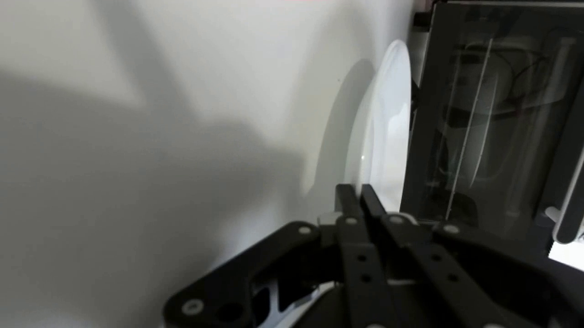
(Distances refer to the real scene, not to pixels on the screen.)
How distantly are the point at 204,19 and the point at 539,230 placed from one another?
47.7 cm

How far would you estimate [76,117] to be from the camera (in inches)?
2.63

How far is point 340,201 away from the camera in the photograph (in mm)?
151

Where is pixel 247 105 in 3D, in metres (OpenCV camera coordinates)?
(-0.016, -0.022, 0.119)

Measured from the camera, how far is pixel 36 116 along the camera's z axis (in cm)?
6.0

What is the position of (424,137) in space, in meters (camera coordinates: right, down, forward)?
(0.161, -0.035, 0.410)

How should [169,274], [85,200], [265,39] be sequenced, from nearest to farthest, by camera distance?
[85,200]
[169,274]
[265,39]

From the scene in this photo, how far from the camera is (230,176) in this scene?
0.388 feet

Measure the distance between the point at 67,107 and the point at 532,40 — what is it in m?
0.422

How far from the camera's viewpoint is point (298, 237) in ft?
0.376

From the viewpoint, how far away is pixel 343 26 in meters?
0.182

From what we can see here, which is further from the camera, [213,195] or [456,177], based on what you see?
[456,177]

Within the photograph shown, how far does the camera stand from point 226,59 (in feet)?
0.343

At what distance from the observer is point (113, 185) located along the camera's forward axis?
7.7 cm

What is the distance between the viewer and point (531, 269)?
98 millimetres

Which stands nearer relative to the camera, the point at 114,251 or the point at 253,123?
the point at 114,251

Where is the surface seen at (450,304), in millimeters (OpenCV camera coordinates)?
(36, 32, 77)

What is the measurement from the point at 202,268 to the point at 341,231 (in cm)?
5.0

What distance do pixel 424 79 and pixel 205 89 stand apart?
34.4 cm

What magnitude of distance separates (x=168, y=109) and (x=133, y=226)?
0.031 meters

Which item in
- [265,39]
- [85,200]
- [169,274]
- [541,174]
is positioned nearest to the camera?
[85,200]

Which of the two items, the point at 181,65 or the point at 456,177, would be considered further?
the point at 456,177
